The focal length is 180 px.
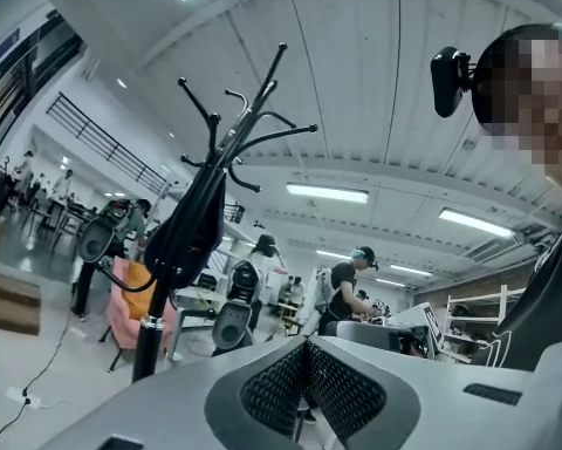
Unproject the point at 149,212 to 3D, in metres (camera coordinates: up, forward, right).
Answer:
(0.202, 2.166, -1.775)

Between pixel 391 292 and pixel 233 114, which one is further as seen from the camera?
pixel 391 292

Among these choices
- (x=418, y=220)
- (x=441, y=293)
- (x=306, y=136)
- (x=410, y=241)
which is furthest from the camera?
(x=441, y=293)

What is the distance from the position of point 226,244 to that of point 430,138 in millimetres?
3816

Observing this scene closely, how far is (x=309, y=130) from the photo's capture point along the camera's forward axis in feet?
1.31

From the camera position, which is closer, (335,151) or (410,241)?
(335,151)

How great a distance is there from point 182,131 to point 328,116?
2.24 meters

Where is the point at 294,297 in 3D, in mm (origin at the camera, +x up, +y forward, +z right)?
(-1761, 4078, 304)

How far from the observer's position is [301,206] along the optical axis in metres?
3.53

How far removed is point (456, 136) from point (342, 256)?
3.54 meters

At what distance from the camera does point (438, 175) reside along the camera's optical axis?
1614mm

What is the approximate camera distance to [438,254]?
2.99 metres

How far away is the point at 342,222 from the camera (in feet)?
12.03

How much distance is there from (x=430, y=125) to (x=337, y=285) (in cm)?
174.2

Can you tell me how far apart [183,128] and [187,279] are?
296.2 centimetres

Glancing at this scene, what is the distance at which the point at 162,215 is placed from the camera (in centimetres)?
229.2

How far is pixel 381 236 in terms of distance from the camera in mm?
3325

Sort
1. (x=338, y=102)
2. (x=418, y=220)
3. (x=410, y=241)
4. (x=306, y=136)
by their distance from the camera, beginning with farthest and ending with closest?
(x=410, y=241)
(x=418, y=220)
(x=306, y=136)
(x=338, y=102)

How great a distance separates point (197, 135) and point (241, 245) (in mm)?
2193

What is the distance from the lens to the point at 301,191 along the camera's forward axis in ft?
8.15

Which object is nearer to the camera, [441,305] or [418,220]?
[418,220]

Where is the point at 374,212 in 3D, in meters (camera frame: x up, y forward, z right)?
(0.251, 2.895, 1.648)

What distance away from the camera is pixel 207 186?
1.248 feet
